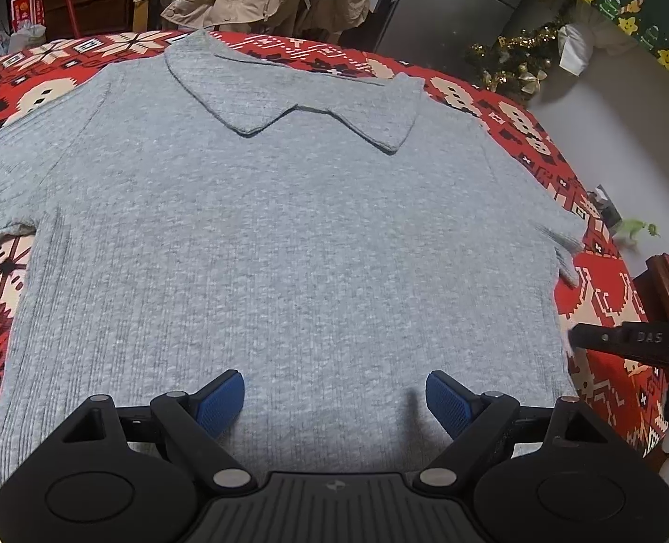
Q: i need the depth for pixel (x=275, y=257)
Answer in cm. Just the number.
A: 20
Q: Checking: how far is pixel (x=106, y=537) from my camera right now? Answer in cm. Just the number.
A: 3
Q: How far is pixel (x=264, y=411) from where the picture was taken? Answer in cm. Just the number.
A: 16
